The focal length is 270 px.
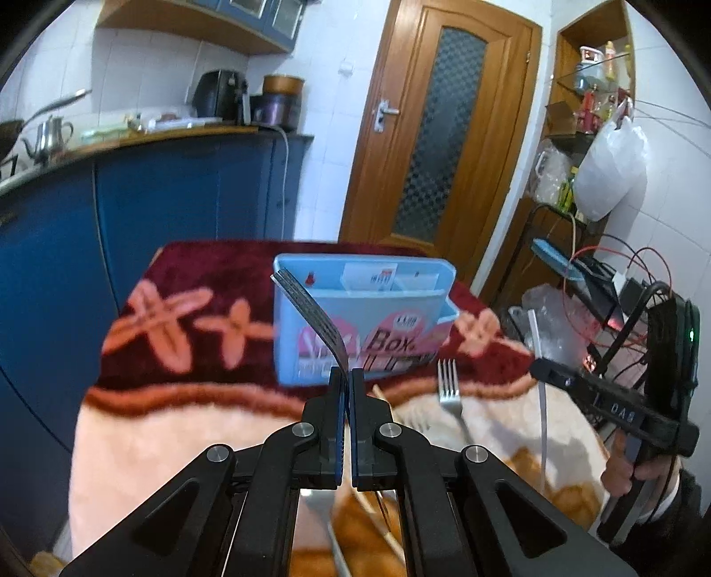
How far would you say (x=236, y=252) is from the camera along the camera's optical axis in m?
0.43

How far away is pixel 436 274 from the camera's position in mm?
307

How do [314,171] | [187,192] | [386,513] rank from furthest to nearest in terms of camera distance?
1. [314,171]
2. [187,192]
3. [386,513]

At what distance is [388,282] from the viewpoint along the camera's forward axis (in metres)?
0.29

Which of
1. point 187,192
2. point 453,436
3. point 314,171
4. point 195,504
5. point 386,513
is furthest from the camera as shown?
point 314,171

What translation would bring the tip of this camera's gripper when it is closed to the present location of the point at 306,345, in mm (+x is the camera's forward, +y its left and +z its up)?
(94, 35, 0)

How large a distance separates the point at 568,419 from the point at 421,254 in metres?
0.45

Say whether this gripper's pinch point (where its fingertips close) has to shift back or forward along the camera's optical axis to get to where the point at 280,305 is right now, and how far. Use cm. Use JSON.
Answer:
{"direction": "forward", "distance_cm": 7.8}

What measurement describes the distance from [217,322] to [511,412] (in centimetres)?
35.6

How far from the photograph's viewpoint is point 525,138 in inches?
41.11

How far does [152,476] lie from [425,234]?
60.14 inches

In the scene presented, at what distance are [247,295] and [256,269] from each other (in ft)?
0.24

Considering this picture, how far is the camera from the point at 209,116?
809 millimetres

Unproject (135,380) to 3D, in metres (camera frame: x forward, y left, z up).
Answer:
(0.199, 0.207, -0.074)

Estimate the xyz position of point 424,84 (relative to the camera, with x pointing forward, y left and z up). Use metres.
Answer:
(0.997, -0.369, 1.085)

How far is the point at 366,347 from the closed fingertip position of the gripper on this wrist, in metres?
0.12

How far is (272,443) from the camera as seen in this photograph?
7.1 cm

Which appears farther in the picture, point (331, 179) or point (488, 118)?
point (331, 179)

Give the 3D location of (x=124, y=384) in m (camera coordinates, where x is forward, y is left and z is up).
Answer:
(0.189, 0.216, -0.077)

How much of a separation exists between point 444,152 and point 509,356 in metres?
1.24

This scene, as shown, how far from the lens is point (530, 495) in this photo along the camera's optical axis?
1.73 inches

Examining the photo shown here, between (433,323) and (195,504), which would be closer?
(195,504)

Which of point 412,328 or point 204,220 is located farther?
point 204,220

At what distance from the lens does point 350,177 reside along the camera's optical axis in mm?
1382

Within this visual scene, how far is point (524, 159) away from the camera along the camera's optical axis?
1106mm

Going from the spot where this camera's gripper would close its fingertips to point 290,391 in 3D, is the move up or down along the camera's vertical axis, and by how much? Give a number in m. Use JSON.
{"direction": "down", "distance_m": 0.046}

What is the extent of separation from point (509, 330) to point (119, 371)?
2.254 ft
